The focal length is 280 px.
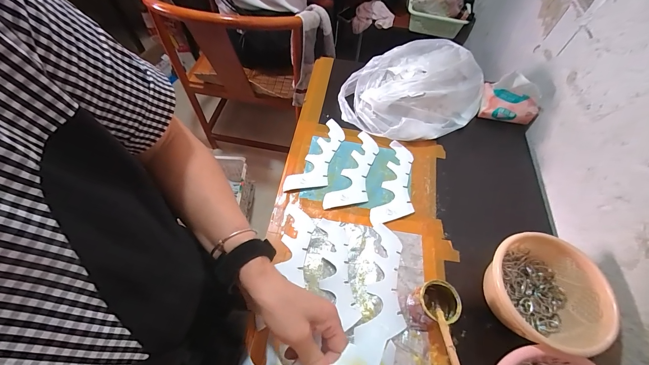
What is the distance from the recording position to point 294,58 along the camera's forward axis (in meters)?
0.975

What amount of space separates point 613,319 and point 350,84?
0.654m

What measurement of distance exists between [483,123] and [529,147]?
12.3 centimetres

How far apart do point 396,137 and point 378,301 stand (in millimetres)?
366

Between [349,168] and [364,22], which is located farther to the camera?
[364,22]

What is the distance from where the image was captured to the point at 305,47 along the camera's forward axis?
3.059 ft

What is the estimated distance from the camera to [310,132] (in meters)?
0.662

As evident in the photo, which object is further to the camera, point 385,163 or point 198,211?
point 385,163

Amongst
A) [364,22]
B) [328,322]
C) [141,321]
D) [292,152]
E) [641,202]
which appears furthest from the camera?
[364,22]

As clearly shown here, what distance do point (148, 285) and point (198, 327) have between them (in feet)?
0.368

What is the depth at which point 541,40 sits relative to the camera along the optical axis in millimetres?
730

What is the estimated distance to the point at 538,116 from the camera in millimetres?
681

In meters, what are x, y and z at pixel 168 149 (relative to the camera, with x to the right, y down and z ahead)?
(-0.169, -0.036, 0.300)

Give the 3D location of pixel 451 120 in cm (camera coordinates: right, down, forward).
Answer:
(31.5, -15.3, 68.2)

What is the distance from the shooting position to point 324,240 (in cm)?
53.3

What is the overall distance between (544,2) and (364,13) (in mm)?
770

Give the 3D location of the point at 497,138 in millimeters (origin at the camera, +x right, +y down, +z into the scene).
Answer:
(463, -117, 737)

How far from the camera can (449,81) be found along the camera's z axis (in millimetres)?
664

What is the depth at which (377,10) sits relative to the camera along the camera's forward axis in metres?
1.289

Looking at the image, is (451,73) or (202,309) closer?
(202,309)

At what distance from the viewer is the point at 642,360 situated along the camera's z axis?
0.392 metres

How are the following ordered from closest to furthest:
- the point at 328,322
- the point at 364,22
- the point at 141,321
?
1. the point at 141,321
2. the point at 328,322
3. the point at 364,22

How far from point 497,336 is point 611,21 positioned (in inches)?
24.47
